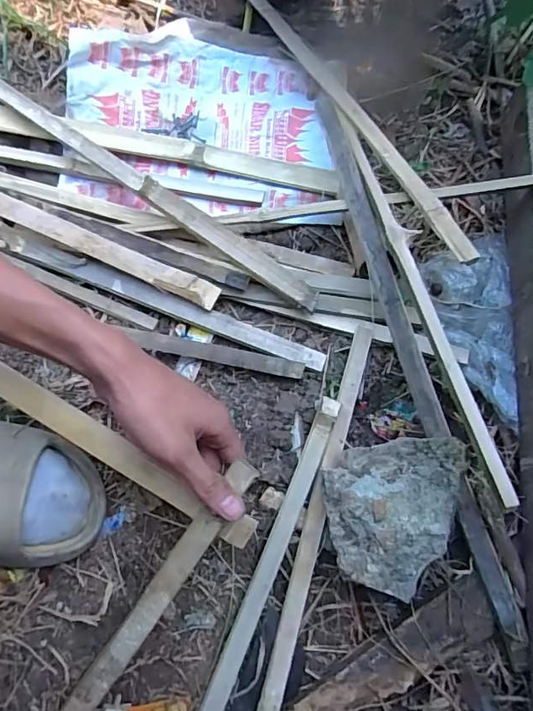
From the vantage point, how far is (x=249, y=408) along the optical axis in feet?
1.48

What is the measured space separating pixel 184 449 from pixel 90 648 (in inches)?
8.04

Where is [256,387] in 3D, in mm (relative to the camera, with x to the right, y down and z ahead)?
(-10, 31, 458)

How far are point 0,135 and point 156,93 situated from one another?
0.18 m

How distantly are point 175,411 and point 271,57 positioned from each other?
0.46 m

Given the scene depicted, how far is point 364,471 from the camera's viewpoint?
1.240 ft

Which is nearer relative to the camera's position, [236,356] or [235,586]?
[235,586]

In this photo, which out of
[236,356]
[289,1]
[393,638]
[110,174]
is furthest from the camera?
[289,1]

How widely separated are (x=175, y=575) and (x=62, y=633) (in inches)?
5.35

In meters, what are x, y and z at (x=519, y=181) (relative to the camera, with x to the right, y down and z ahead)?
(0.217, -0.150, 0.417)

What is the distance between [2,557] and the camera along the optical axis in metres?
0.38

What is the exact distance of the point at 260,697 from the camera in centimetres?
37.1

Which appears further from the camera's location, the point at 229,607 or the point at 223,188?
the point at 223,188

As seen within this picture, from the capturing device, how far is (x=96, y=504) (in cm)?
40.7

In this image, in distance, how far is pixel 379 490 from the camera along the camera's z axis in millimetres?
355

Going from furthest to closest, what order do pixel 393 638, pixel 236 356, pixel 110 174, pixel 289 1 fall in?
pixel 289 1, pixel 110 174, pixel 236 356, pixel 393 638

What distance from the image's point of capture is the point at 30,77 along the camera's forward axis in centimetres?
55.3

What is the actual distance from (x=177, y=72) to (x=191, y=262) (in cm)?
24.5

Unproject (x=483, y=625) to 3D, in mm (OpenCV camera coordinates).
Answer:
(167, 208, 369)

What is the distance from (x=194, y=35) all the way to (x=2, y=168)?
265mm

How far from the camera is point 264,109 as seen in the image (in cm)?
55.0

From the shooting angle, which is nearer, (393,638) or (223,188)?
(393,638)

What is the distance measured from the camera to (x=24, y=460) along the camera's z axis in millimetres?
394
